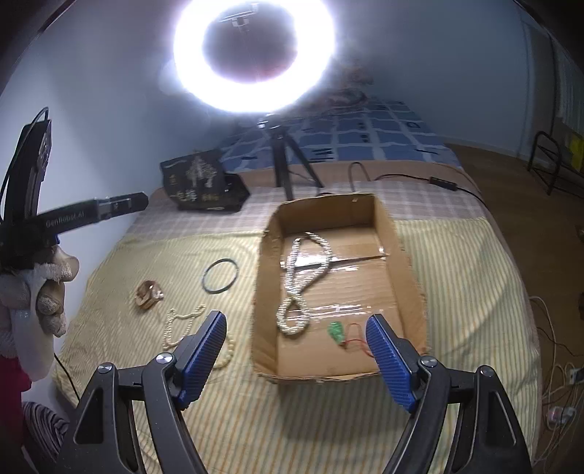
Q: How far does the camera sit from the point at column 189, row 99, in inches? Spell it out.
A: Twenty-nine inches.
Q: Depth order question: does the point at column 342, row 68 come after the point at column 238, row 332 going away from the camera?
A: Yep.
Q: What's the depth of the point at column 189, row 330 in this frame, in inches? Spell it out.
A: Twelve inches.
Q: I want the depth gap: how far behind the point at column 440, row 388 is the point at column 291, row 242, in inches? Spell it out.
A: Twelve inches.
